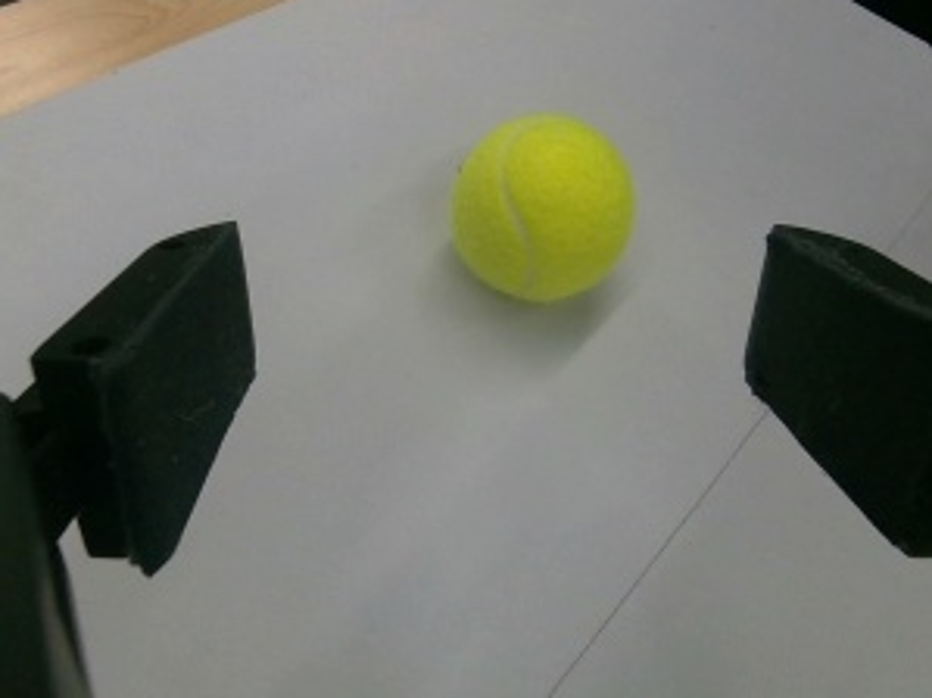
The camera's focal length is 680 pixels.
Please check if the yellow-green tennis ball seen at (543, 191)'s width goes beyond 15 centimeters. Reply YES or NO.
NO

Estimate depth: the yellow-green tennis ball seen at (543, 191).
0.217 meters

